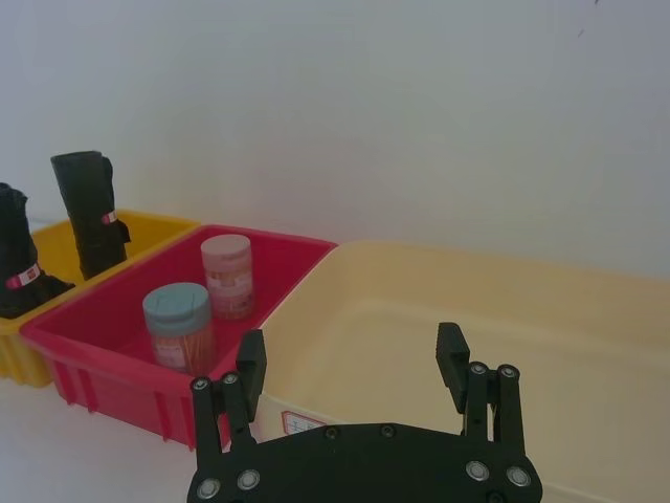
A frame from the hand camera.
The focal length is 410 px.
**Let me know the depth of pixel x=44, y=418.
(1) 6.6 in
(2) 12.3 in**
2

**Is distance camera to pixel x=615, y=424 smaller than 5.6 in?
(1) Yes
(2) No**
2

**Pixel x=452, y=265: more than 30 in from the lens or not?
(1) Yes
(2) No**
2

